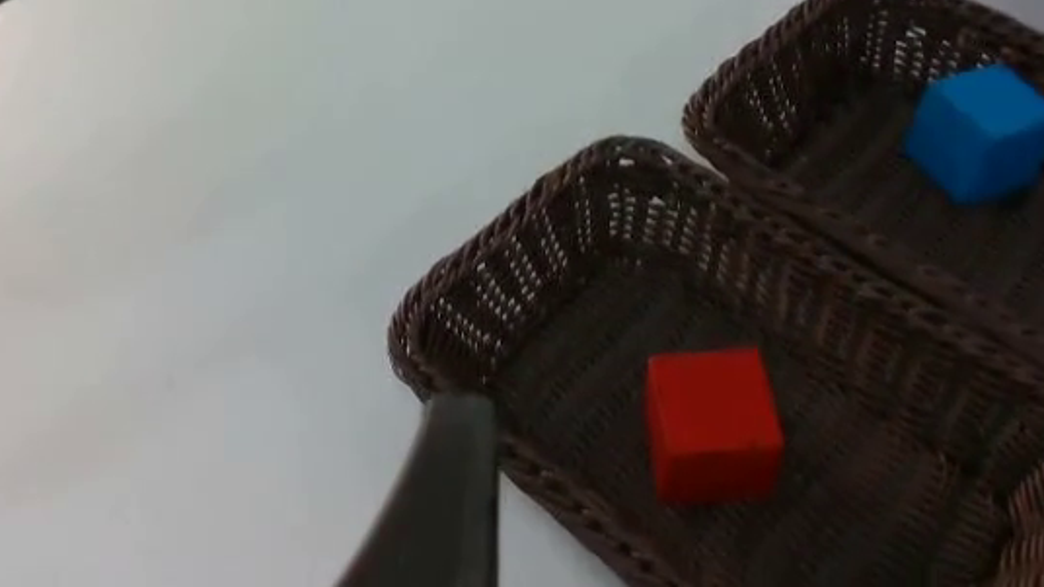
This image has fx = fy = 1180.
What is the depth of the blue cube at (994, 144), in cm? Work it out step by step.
Physical size: about 7.4 cm
Endpoints: (924, 90), (1036, 177)
Size in the image = sqrt((1036 - 924)^2 + (177 - 90)^2) = 142 px
Distance = focal length * physical size / size in the image = 1180 * 7.4 / 142 = 61.5 cm
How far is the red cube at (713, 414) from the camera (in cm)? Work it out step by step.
Physical size: about 7.0 cm
Endpoints: (708, 351), (721, 504)
Size in the image = sqrt((721 - 708)^2 + (504 - 351)^2) = 154 px
Distance = focal length * physical size / size in the image = 1180 * 7.0 / 154 = 53.6 cm
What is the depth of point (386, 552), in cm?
8.3
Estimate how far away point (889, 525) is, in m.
0.53
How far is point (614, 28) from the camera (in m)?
0.79
